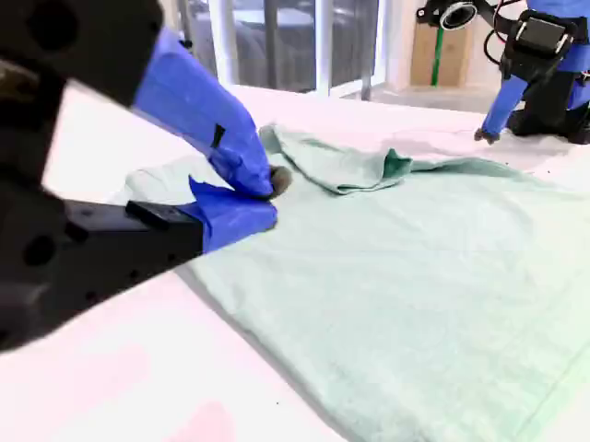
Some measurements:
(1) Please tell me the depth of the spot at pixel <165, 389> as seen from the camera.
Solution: About 14.7 cm
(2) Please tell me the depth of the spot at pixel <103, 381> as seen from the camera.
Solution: About 15.0 cm
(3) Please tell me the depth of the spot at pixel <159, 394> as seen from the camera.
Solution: About 14.5 cm
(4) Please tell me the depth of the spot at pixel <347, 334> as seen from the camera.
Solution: About 17.3 cm
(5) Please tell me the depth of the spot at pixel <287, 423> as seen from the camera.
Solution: About 13.4 cm
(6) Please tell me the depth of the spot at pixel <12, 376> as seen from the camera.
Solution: About 15.2 cm
